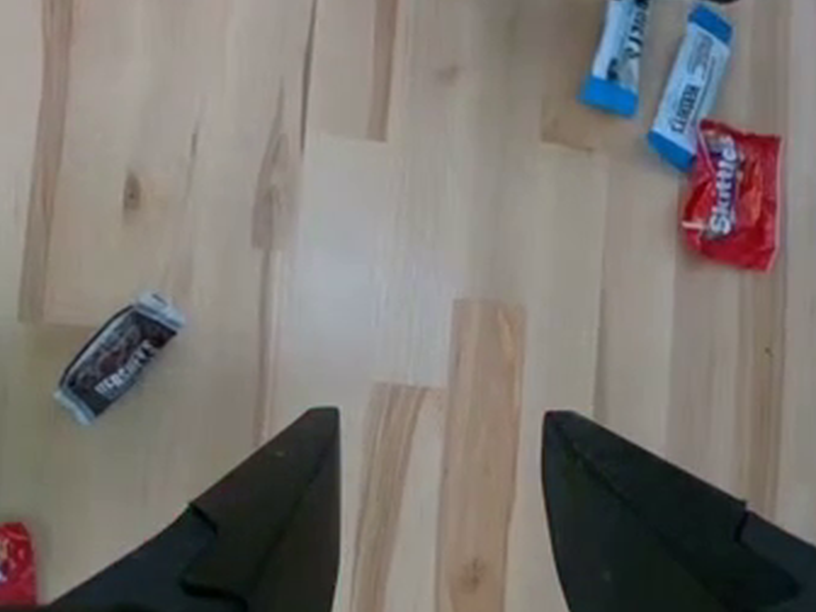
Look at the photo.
Q1. Taking the point where the gripper's fingers meet when closed as the origin, give the x, y, z location of the red packet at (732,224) in centimetres along the camera axes, x right, y down, z forward.
A1. [19.6, -6.6, 34.1]

